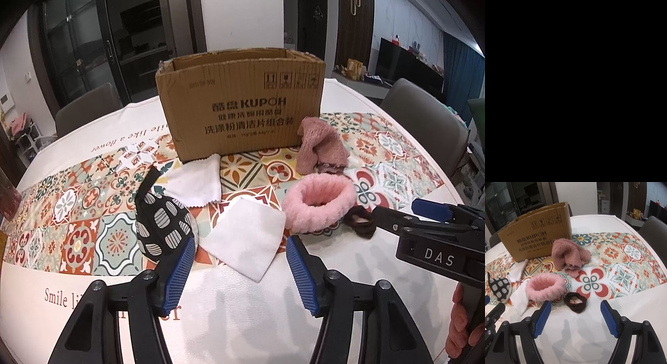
### What is the depth value of the dusty pink towel @ (x=570, y=255)? (in mm)
217

### How far does the camera sit from point (x=510, y=276)? (in mm)
252

### Of point (x=629, y=294) and the patterned tile runner @ (x=623, y=260), which has the smaller depth?
point (x=629, y=294)

### Estimate depth: point (x=531, y=219). (in mm)
167

### Distance of point (x=529, y=307) from the lens? (in mm)
184

